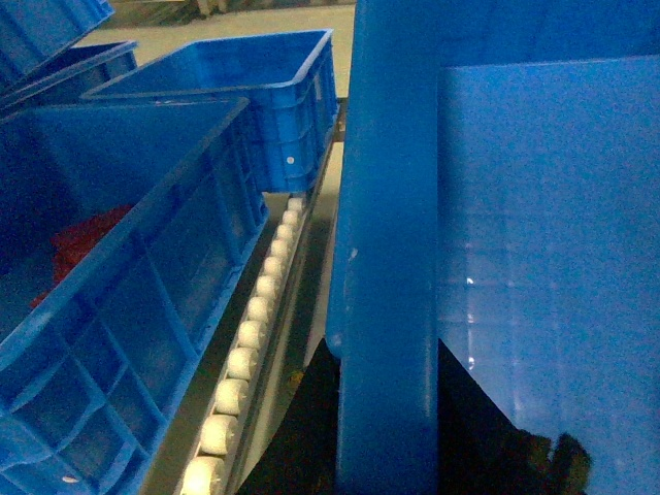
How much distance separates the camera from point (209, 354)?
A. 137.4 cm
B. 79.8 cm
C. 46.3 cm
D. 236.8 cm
C.
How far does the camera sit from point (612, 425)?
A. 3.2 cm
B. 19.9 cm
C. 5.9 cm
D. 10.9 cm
B.
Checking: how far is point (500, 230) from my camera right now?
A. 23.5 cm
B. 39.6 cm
A.
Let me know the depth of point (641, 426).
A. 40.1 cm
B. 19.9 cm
B.
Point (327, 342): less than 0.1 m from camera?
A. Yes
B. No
A.
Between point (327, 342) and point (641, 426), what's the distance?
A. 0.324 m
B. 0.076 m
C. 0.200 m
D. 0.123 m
C.
